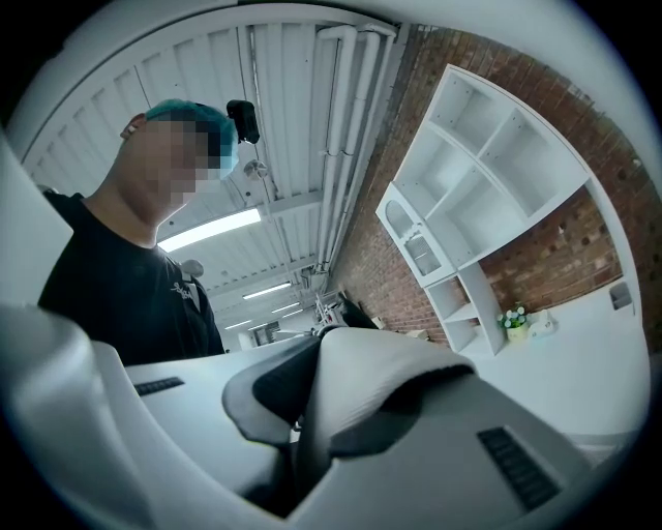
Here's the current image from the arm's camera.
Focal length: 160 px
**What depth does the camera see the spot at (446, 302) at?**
Roughly 0.87 metres

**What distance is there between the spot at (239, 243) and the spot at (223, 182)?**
Roughly 1.20 metres

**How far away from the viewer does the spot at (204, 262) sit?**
Roughly 2.39 metres

